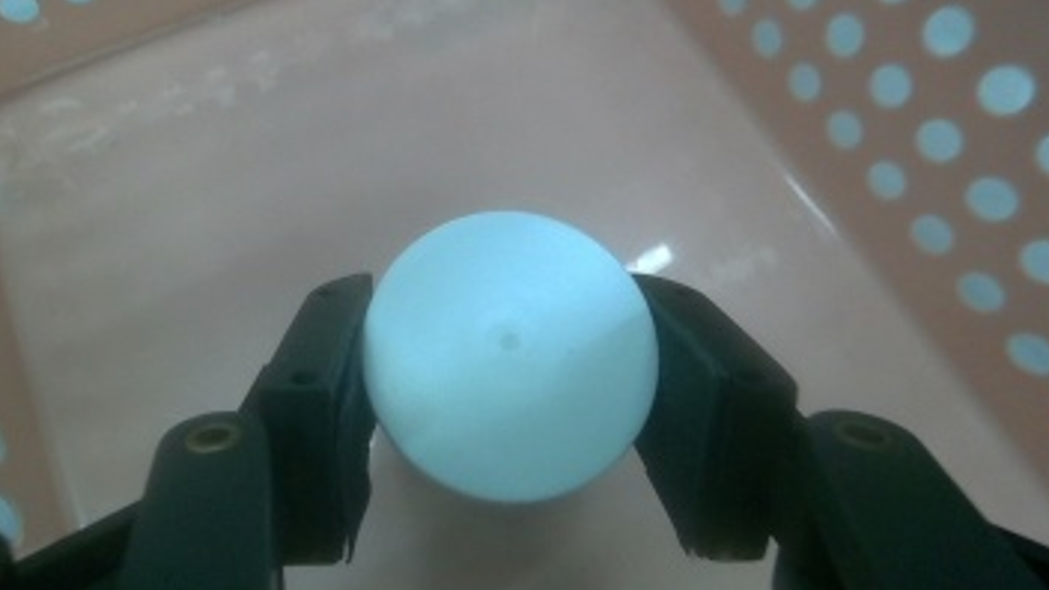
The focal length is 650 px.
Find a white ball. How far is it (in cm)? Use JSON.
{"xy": [508, 356], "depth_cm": 7.5}
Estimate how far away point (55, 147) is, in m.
0.171
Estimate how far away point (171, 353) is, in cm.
15.2
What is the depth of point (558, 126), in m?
0.175
